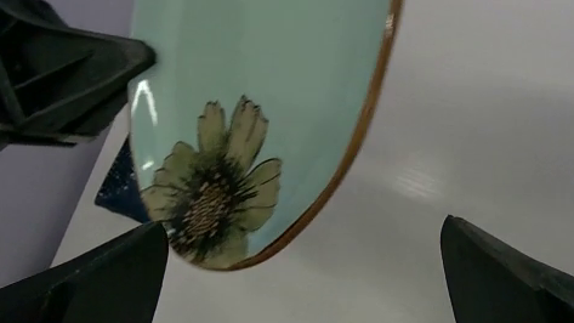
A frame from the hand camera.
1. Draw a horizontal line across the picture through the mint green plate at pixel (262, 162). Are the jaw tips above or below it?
below
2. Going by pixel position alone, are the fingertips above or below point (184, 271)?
above
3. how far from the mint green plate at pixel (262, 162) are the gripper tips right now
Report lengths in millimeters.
41
